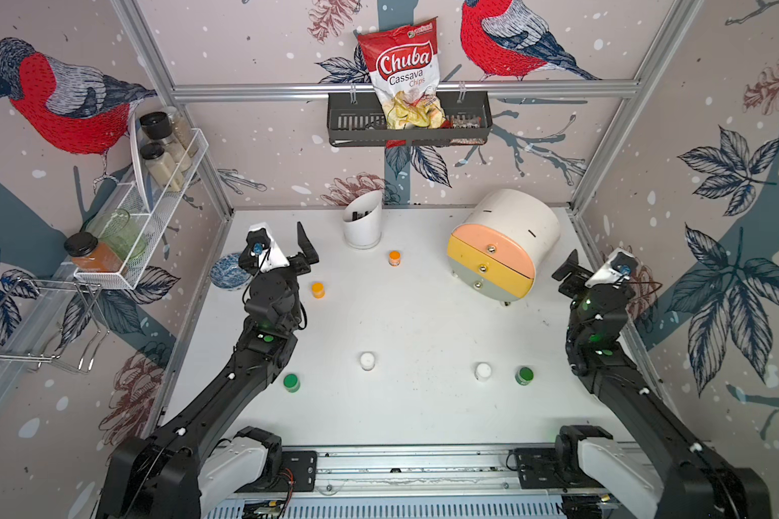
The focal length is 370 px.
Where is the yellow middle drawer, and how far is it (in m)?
(519, 283), 0.856 m
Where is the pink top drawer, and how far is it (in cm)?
(498, 244), 85.2 cm
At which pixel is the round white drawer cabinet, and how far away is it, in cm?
(497, 252), 85.0 cm
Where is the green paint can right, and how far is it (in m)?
(525, 376), 0.839 m
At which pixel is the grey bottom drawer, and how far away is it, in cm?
(478, 282), 96.4 cm
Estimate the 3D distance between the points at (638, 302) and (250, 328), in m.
0.981
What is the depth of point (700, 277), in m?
0.793
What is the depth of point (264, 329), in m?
0.622
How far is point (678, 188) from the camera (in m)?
0.826
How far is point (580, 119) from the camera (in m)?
1.062
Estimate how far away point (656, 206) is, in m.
0.918
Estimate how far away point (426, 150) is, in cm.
114.0
